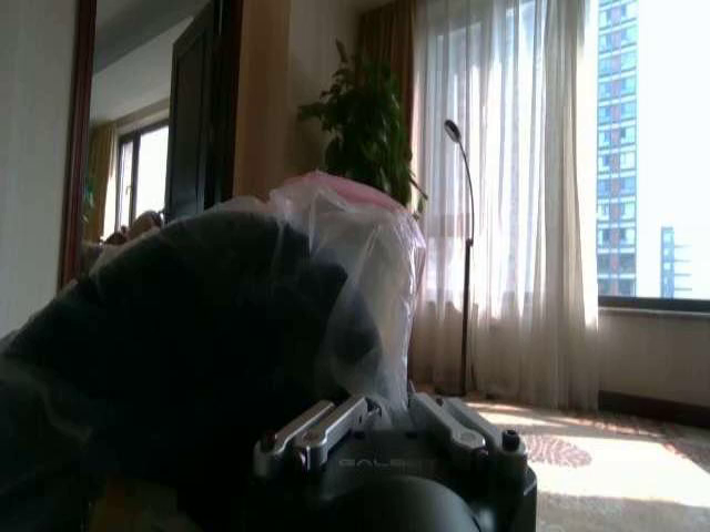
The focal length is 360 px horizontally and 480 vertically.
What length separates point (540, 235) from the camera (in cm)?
237.6

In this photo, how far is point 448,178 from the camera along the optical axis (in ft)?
9.067

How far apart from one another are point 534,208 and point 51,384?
8.648ft

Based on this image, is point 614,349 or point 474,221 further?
point 474,221

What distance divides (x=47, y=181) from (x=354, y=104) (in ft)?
5.226

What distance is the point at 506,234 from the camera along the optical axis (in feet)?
8.215

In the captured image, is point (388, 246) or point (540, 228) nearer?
point (388, 246)

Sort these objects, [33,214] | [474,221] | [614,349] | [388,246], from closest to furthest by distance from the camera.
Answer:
[388,246]
[33,214]
[614,349]
[474,221]

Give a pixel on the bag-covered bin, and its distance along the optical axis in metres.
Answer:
(222, 343), 0.198 metres

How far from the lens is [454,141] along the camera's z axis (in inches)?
108.83

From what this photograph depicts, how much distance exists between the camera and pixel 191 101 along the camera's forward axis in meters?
2.660

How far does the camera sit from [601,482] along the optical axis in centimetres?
128.2

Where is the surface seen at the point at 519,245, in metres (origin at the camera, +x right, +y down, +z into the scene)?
(1.100, -0.145, 2.449)

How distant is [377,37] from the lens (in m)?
3.030

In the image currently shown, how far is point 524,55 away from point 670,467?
6.740 feet

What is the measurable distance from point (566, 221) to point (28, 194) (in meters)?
2.832

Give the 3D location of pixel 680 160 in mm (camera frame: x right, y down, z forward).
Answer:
(1992, -528, 2209)

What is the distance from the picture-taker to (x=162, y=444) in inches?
7.46
